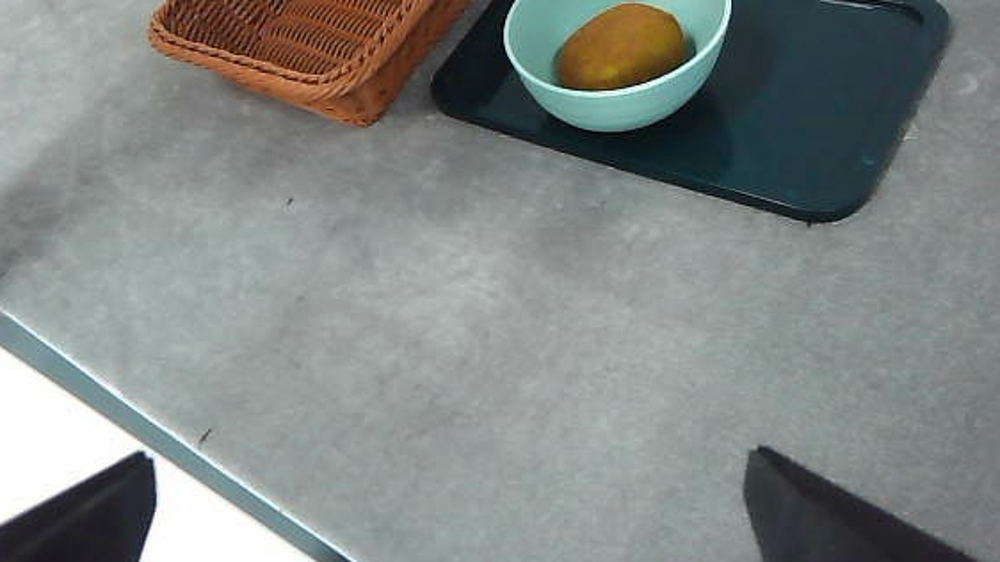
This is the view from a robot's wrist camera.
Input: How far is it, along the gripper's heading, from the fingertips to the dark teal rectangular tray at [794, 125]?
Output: 32.7 cm
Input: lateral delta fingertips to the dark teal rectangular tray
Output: 18.3 cm to the right
